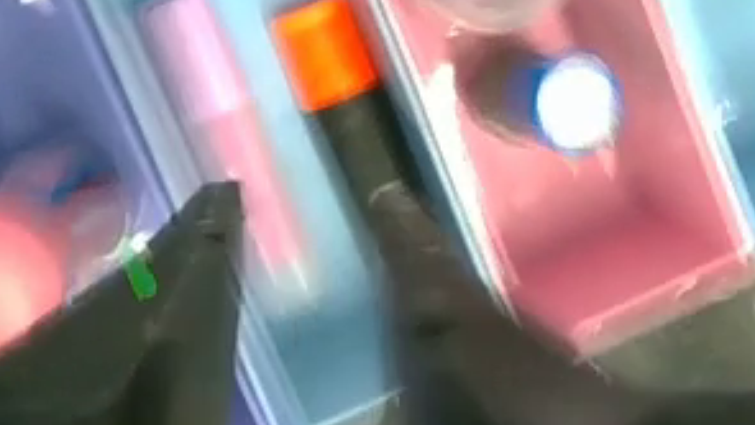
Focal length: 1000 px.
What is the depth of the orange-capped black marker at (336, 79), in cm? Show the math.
Physical span ≈ 6.7 cm
Edge pixels: (307, 6), (380, 189)
Span in the image = √((380 - 307)² + (189 - 6)²) = 197 px
Distance = focal length · physical span / span in the image = 1000 · 6.7 / 197 = 34.0 cm
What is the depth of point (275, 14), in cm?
34.9
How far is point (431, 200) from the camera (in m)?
0.337
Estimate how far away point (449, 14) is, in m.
0.309
